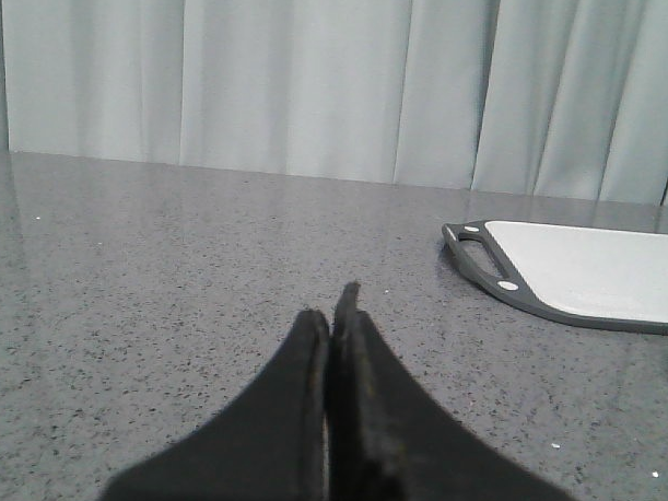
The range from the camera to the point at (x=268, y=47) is 71.8 cm.
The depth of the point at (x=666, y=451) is 26.7 cm.
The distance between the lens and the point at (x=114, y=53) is 72.3 cm.
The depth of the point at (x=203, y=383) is 29.2 cm.
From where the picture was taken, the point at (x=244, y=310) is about 37.4 cm away.
